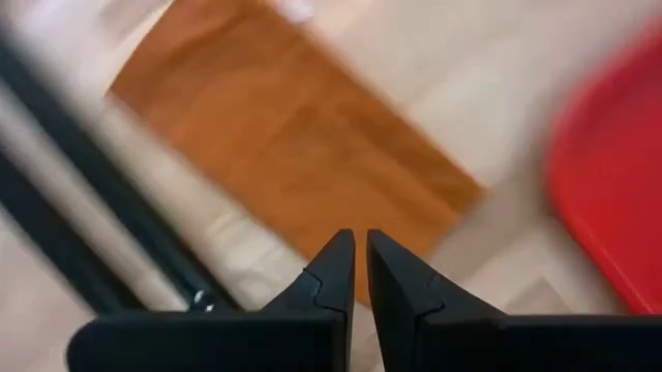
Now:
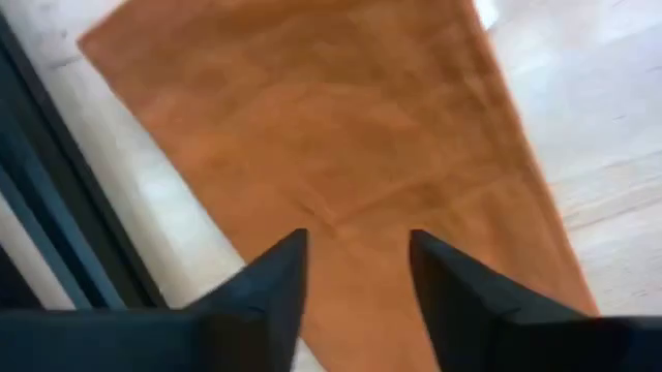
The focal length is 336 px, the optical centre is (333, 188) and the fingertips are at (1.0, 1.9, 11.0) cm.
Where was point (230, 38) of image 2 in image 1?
[177, 67]
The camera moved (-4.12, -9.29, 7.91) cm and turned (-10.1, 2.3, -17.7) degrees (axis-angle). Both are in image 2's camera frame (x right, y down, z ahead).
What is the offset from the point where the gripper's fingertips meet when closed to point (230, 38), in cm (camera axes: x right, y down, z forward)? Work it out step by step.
Same point in image 1: (177, 67)
Lens distortion: small
Without the rotation = (177, 67) rotated by (10.1, -2.3, 17.7) degrees = (204, -58)
Disparity in y = -58 - 38 = -96 px
Pixels from centre = -58 - 188 = -246 px
Depth = (focal length * move down - pixels from centre * move ahead) / disparity = (336 * (-9.29) - (-246) * 7.91) / (-96) = (-3121.44 - (-1945.86)) / (-96) = -1175.58 / (-96) = 12.2 cm
Right of the camera = (x - centre x) * depth / focal length = (230 - 333) * 12.2 / 336 = -3.7 cm
Down from the camera = (y - centre y) * depth / focal length = (38 - 188) * 12.2 / 336 = -5.4 cm
Offset = (right, down, depth) - fingertips = (-3.7, -5.4, 12.2) - (1.0, 1.9, 11.0) = (-4.7, -7.3, 1.2) cm
Between the fingers? no
